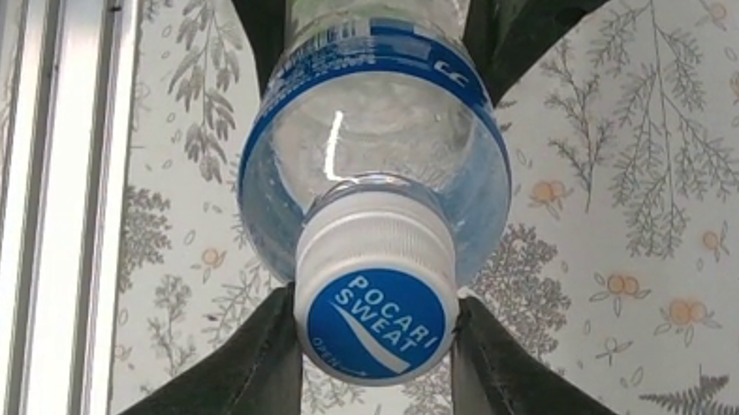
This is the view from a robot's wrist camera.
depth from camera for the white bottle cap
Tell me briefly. Close to 128 mm.
